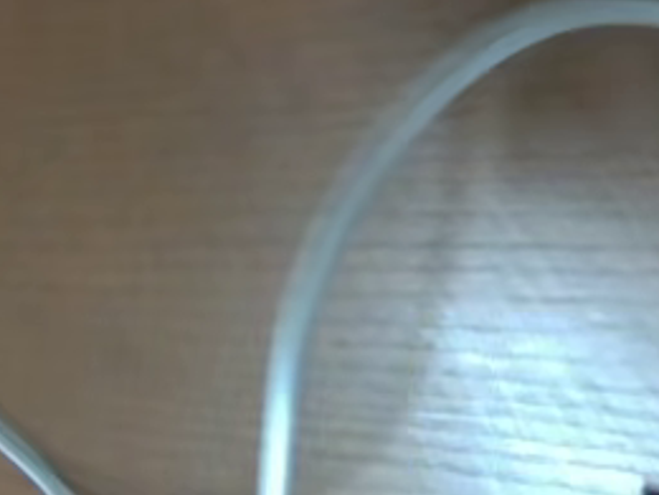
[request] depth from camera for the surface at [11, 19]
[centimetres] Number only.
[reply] 16.9
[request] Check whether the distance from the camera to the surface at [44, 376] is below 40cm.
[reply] yes
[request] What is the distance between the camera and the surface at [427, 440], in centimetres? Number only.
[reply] 15.6
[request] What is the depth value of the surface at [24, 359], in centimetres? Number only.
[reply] 19.6
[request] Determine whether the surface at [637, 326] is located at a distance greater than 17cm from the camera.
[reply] no
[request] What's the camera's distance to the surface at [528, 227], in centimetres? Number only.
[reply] 13.6
